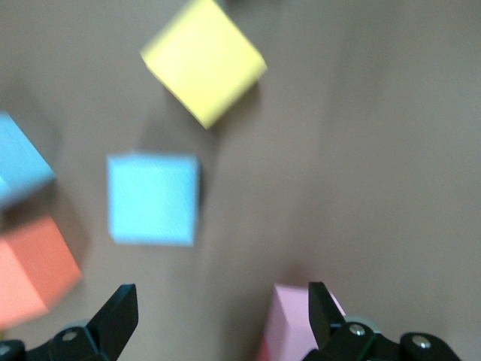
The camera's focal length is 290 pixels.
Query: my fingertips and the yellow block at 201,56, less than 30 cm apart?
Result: yes
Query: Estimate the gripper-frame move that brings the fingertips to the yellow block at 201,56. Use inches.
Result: 0.7 in left, then 5.5 in up, then 2.1 in forward
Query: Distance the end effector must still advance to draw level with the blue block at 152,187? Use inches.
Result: 2.0 in
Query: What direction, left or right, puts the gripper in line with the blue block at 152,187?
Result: left
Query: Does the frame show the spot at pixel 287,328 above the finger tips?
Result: no
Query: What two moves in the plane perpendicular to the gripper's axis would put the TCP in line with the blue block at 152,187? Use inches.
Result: 2.1 in left, then 2.0 in up
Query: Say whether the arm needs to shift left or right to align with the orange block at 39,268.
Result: left
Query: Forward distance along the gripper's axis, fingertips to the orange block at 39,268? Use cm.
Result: 7.0 cm
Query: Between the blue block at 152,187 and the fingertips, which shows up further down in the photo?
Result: the fingertips
